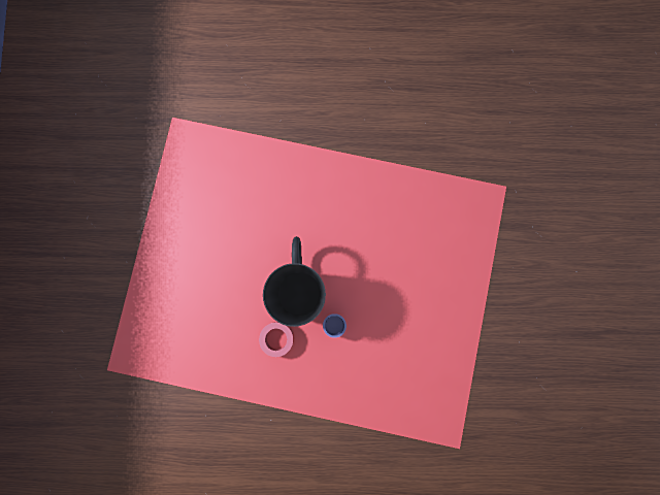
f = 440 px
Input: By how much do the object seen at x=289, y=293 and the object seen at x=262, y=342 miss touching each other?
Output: About 14 mm
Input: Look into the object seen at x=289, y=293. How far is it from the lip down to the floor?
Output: About 95 mm
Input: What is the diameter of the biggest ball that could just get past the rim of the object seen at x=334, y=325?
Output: About 28 mm
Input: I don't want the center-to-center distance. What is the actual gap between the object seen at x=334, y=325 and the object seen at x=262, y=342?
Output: About 46 mm
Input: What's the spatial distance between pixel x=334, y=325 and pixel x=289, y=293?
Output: About 83 mm
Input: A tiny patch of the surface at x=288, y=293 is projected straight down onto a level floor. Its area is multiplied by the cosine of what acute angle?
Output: About 0°
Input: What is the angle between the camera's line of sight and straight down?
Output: About 6°
